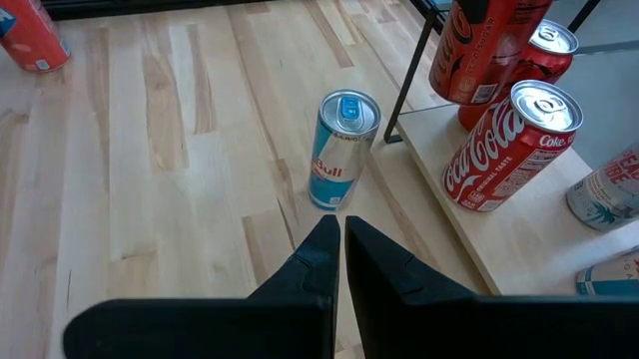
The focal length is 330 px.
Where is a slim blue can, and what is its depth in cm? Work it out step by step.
Pixel: (339, 150)
Endpoints: (314, 141), (365, 158)
Apparent size = sqrt((365 - 314)^2 + (158 - 141)^2) = 54 px
Physical size ≈ 4.8 cm
Distance from the camera = focal length * physical size / apparent size = 330 * 4.8 / 54 = 29.3 cm
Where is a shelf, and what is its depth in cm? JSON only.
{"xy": [469, 229], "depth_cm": 31.8}
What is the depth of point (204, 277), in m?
0.314
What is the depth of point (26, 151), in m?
0.372
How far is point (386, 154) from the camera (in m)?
0.418
